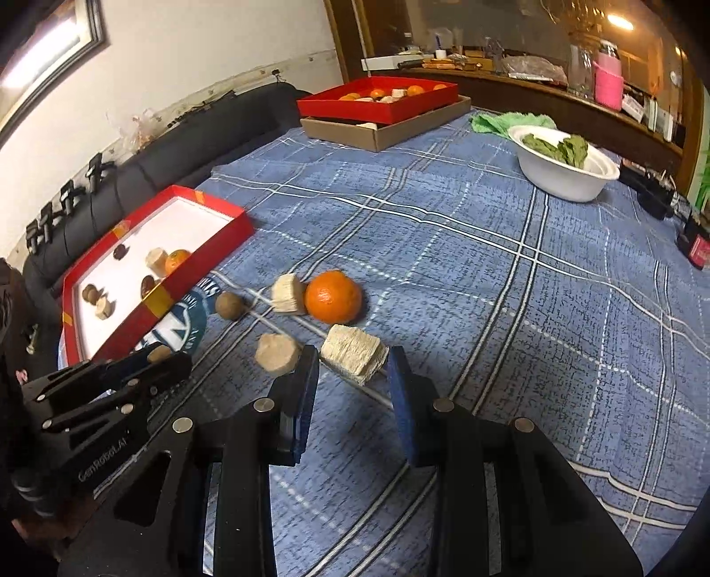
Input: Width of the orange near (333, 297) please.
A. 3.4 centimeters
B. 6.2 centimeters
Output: A
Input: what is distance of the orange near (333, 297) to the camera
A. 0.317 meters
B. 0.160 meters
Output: B
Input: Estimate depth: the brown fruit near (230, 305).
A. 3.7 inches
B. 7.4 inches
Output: B
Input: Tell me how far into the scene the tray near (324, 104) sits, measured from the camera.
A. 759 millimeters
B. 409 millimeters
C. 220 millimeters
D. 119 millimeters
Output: B
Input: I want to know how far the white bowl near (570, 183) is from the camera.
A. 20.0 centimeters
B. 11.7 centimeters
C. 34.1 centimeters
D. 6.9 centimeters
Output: A
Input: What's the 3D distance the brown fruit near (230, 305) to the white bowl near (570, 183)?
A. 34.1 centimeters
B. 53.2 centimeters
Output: A
